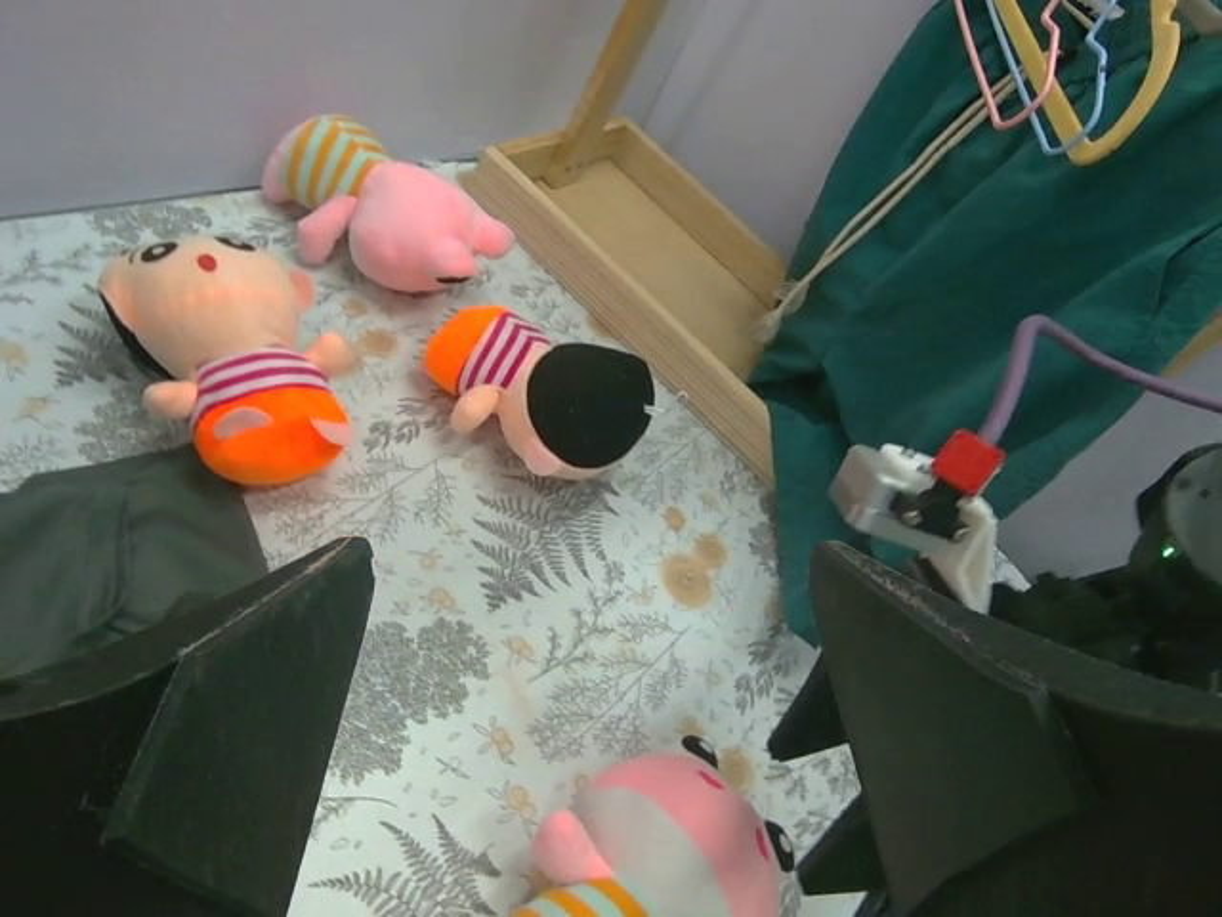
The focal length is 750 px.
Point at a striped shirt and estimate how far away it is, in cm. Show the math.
Location: (503, 348)
Edges: (459, 394), (529, 324)
Size in the image = √((529 - 459)² + (394 - 324)²) = 99 px
Actual size ≈ 7.3 cm
Depth = focal length × actual size / size in the image = 750 × 7.3 / 99 = 55.3 cm
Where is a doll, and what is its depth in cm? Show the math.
Location: (205, 310)
Edges: (191, 238), (290, 482)
Size in the image = √((290 - 191)² + (482 - 238)²) = 263 px
Actual size ≈ 15.5 cm
Depth = focal length × actual size / size in the image = 750 × 15.5 / 263 = 44.2 cm
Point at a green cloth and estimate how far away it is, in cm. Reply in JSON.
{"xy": [892, 352], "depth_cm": 57.5}
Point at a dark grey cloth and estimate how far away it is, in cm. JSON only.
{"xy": [111, 545], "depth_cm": 40.5}
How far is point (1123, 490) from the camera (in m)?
0.74
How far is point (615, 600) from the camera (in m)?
0.54
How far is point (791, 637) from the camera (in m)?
0.59
